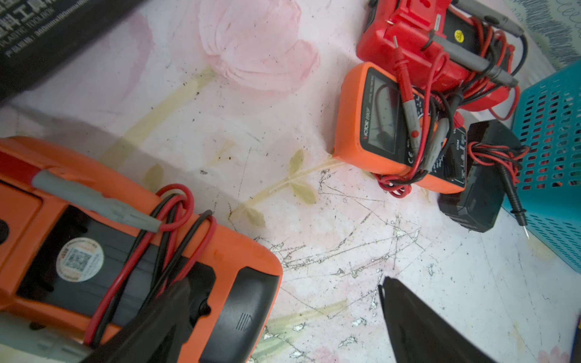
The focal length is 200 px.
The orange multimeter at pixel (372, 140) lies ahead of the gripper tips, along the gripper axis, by 3.9 inches.
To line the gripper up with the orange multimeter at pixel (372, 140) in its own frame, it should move 2.7 inches right and 1.5 inches up.
